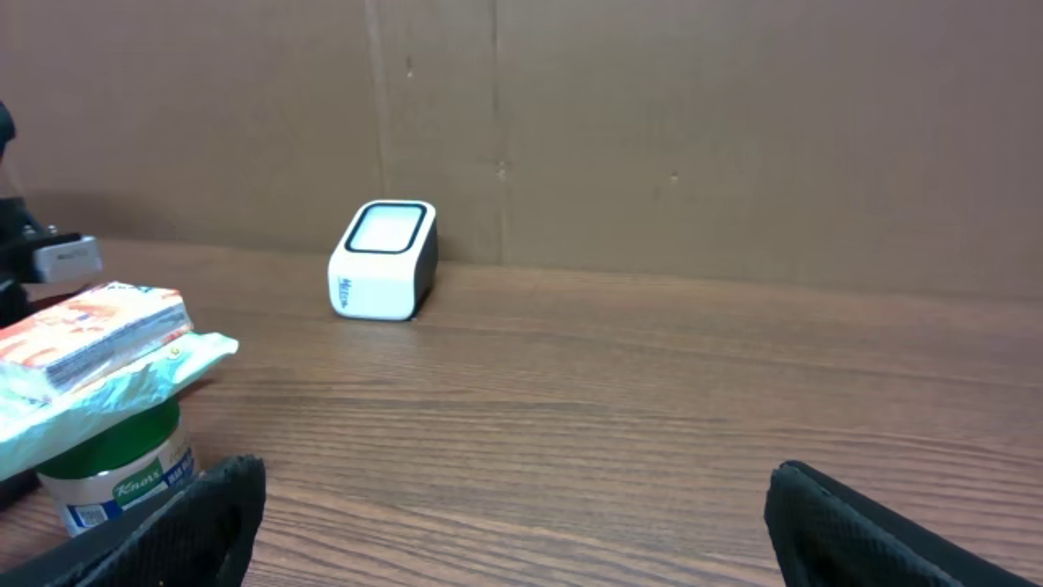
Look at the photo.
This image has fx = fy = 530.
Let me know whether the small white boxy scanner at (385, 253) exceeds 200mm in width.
no
